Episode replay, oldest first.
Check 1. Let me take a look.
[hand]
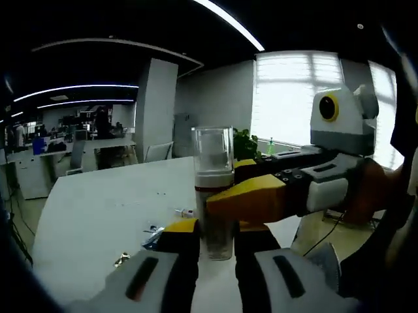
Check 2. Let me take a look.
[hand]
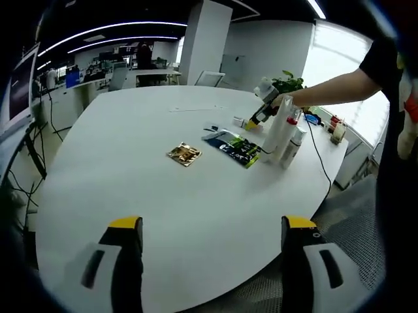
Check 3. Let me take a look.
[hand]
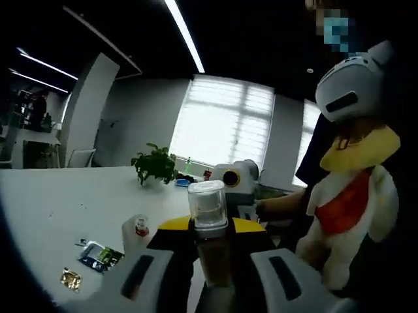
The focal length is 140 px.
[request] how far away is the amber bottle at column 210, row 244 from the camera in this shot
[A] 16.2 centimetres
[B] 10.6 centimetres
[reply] B
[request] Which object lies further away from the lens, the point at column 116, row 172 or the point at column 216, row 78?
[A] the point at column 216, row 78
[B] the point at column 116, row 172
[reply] A
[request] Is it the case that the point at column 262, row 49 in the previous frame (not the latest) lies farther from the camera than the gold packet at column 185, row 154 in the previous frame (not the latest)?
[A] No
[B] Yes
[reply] B
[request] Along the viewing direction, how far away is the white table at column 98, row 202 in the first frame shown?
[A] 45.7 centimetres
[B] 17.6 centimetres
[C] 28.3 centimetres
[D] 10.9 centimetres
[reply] A
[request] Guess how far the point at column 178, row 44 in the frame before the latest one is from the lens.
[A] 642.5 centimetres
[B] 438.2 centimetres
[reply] B
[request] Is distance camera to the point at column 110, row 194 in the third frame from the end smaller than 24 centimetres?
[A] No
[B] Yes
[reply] A
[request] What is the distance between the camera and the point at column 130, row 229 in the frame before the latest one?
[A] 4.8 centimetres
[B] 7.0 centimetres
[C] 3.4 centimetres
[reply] B
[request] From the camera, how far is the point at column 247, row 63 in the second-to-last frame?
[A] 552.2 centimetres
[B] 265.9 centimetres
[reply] B
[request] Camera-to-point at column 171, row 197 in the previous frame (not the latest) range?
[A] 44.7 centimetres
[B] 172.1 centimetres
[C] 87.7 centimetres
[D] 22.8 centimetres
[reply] D
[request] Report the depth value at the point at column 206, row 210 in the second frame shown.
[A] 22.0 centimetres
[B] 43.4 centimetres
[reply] A
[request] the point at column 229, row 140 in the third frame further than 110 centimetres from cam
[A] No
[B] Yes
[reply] B
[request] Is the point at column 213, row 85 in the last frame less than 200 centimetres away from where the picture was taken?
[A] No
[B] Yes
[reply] A
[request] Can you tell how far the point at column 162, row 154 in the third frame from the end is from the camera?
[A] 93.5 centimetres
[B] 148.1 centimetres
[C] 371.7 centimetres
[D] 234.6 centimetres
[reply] B
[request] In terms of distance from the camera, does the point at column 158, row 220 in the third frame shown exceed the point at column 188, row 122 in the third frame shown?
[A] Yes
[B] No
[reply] B
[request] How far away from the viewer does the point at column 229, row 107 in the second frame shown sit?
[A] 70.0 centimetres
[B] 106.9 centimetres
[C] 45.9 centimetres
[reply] A
